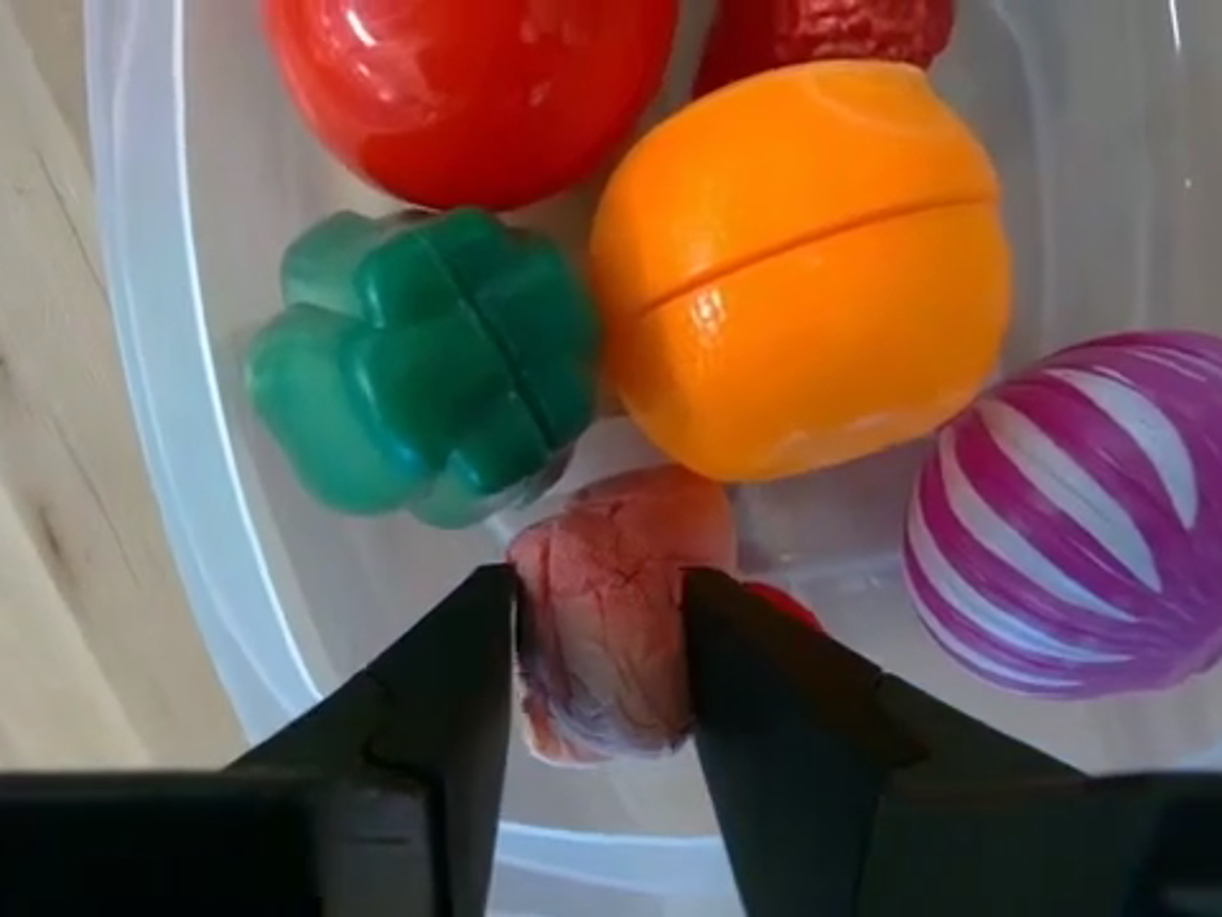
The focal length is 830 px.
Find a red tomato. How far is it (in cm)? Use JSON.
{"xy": [467, 75], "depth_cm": 9.3}
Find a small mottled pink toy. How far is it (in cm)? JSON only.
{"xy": [602, 612], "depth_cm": 9.6}
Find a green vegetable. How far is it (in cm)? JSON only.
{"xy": [428, 357], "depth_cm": 9.2}
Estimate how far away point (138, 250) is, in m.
0.148
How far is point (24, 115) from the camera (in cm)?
14.5
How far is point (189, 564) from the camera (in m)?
0.160
